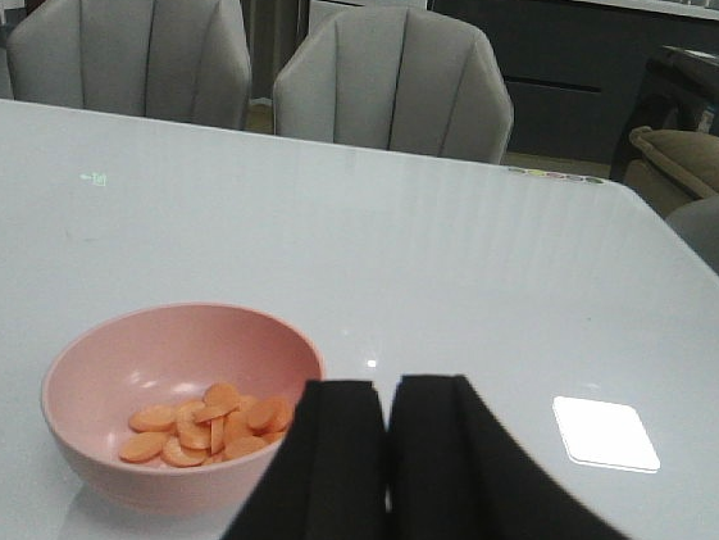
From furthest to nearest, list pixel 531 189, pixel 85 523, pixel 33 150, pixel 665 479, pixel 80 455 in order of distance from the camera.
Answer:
pixel 531 189
pixel 33 150
pixel 665 479
pixel 85 523
pixel 80 455

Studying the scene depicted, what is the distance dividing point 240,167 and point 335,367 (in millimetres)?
408

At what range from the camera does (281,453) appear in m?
0.092

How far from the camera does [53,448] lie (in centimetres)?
34.6

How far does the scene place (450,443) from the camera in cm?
9.5

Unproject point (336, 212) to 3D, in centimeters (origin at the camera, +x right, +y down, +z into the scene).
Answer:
(-2.5, -6.3, 68.5)

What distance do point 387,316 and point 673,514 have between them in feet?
0.772

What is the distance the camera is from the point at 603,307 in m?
0.563

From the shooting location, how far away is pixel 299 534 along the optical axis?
0.245ft

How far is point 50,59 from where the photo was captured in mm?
1290

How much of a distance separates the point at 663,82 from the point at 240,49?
142.6cm

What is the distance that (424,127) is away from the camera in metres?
1.319

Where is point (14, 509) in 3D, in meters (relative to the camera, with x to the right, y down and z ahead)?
(-0.163, 0.113, 0.308)

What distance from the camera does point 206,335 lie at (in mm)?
381

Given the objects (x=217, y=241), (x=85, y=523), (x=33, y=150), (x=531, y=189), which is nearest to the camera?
(x=85, y=523)

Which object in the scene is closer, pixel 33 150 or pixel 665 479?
pixel 665 479

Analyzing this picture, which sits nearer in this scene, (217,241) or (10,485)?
(10,485)

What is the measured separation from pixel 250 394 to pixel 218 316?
5.0 centimetres

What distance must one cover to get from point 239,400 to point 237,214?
0.312 metres

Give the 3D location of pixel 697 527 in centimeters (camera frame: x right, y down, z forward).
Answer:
(18.5, 14.1, 34.8)

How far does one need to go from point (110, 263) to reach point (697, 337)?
0.495 metres

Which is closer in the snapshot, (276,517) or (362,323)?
(276,517)

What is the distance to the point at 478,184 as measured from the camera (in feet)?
2.695
